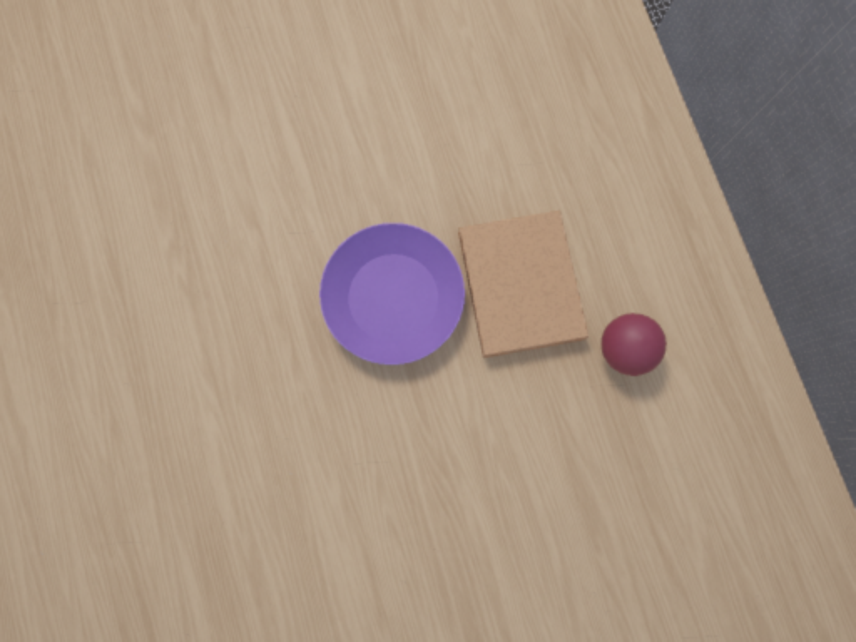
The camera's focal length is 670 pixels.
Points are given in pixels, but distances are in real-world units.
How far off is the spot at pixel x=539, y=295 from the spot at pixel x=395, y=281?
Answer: approx. 103 mm
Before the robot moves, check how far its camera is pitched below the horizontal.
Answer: approx. 80°
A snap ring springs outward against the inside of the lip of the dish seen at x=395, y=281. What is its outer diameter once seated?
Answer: approx. 98 mm
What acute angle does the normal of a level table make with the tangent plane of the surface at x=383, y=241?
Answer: approx. 46°
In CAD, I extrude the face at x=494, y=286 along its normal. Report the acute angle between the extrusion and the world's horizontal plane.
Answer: approx. 90°
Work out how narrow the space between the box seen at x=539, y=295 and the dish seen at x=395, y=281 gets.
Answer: approx. 6 mm
